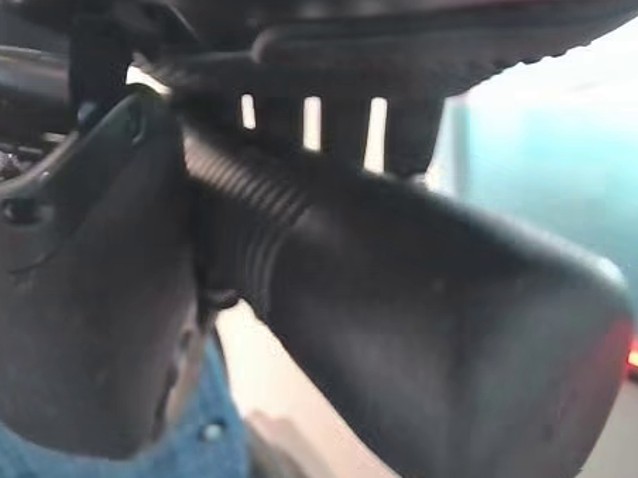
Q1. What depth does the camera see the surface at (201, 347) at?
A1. 94 mm.

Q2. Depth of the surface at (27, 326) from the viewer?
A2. 63 mm.

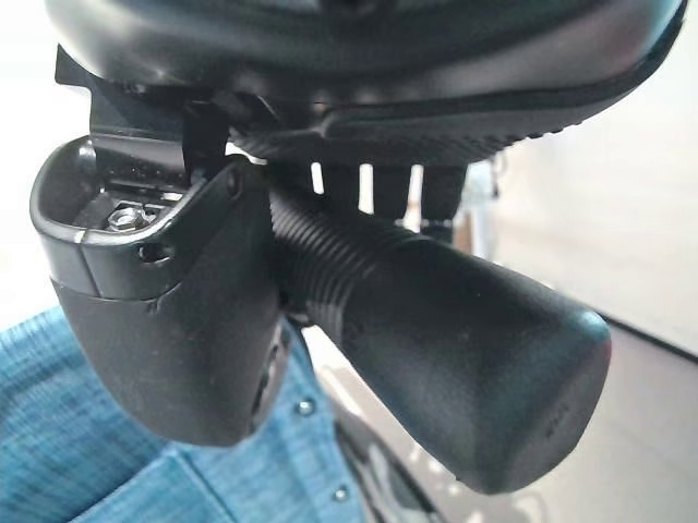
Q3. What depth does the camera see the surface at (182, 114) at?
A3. 61 mm.

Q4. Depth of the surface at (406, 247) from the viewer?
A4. 79 mm.

